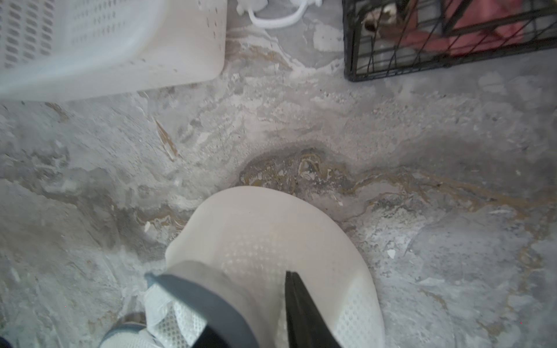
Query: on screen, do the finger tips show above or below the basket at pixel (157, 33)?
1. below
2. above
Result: 1
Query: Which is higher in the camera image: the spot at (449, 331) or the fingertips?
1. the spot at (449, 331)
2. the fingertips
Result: 2
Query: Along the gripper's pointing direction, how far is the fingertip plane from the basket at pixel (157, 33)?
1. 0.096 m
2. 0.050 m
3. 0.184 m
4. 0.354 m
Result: 2
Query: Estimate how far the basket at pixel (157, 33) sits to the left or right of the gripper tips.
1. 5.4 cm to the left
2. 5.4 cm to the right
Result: 1
